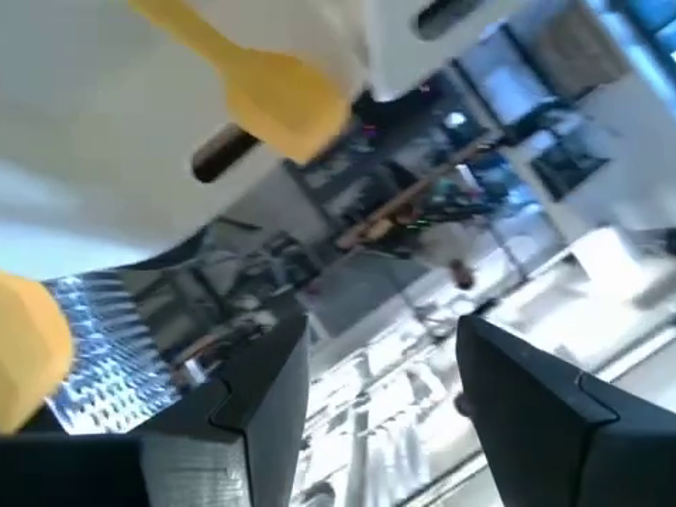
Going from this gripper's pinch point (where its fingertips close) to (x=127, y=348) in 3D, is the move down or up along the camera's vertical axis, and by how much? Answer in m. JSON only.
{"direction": "down", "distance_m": 0.051}

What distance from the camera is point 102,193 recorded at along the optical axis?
0.787 feet

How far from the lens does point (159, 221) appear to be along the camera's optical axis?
0.264 metres

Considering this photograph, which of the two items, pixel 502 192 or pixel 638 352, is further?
pixel 502 192

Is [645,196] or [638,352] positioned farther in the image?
[645,196]

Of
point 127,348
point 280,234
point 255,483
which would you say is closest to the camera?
point 255,483

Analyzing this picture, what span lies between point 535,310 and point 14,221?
12.474 ft

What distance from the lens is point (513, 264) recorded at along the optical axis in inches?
135.84

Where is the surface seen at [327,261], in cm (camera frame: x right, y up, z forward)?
(-7.1, -5.4, 322.1)

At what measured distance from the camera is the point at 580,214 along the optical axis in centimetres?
348.1

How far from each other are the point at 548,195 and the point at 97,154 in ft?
11.492

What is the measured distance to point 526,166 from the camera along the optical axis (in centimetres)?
324.1

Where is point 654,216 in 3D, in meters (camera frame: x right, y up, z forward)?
(2.472, 0.291, 3.484)

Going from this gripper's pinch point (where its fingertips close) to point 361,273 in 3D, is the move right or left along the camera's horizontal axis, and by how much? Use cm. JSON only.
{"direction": "right", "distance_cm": 16.1}

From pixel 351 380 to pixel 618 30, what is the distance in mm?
3441

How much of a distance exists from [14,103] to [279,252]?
3009 mm

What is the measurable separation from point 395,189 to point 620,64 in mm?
2089

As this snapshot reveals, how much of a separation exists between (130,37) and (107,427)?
0.735 ft

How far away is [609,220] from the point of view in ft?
11.517

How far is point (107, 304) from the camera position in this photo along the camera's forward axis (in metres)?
0.341

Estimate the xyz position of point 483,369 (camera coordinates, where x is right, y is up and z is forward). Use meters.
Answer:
(0.029, -0.023, 0.089)

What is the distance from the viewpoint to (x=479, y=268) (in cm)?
343.0

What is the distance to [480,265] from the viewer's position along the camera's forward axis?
3.420 metres

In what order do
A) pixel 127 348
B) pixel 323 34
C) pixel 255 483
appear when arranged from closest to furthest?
pixel 255 483
pixel 323 34
pixel 127 348

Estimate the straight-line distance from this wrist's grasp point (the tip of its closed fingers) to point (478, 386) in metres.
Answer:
0.025

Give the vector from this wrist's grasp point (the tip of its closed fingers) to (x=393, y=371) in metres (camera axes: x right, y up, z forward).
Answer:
(0.426, -0.902, 3.460)

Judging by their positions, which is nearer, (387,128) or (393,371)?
(387,128)
